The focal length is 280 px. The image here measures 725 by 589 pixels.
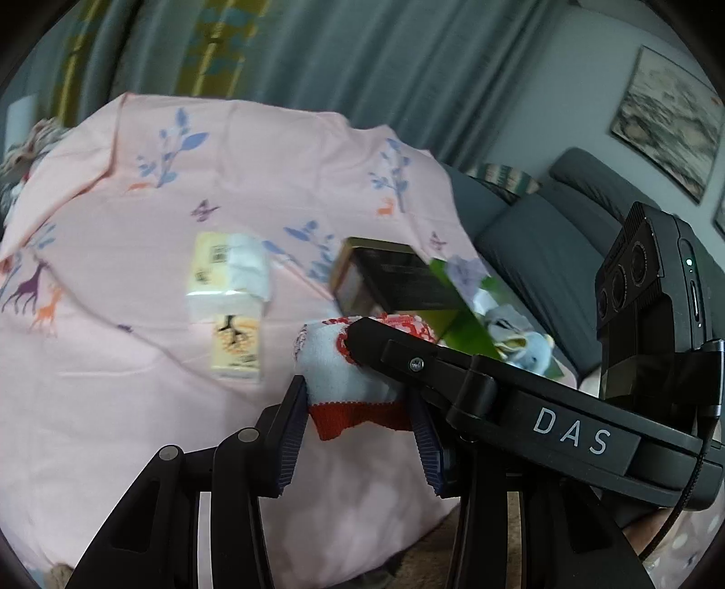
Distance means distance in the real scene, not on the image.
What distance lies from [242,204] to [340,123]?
14.33 inches

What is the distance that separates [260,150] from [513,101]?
146.8 cm

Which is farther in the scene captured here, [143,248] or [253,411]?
[143,248]

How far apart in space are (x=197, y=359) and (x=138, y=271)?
171 mm

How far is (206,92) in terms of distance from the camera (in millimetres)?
636

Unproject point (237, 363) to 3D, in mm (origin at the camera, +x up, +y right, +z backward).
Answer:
(-51, -117, -246)

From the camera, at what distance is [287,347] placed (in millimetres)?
315

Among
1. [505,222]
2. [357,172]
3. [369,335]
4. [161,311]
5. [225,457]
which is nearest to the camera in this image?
[225,457]

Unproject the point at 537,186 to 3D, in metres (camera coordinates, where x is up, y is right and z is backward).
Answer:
(0.560, 0.808, -0.989)

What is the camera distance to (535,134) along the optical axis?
107.2 cm

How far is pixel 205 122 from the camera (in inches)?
17.68

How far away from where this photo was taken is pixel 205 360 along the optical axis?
25.8 centimetres

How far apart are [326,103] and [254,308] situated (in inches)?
38.64

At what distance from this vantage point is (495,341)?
1.248 feet

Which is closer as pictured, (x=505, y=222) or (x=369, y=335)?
(x=369, y=335)

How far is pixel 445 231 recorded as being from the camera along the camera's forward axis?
2.456 ft

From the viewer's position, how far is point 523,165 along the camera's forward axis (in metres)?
1.177

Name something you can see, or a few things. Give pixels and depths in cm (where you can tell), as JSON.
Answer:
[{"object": "green box", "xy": [467, 313]}, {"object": "pink printed sheet", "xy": [136, 385], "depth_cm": 19.9}, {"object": "grey sofa", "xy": [544, 245], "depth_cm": 78.7}]
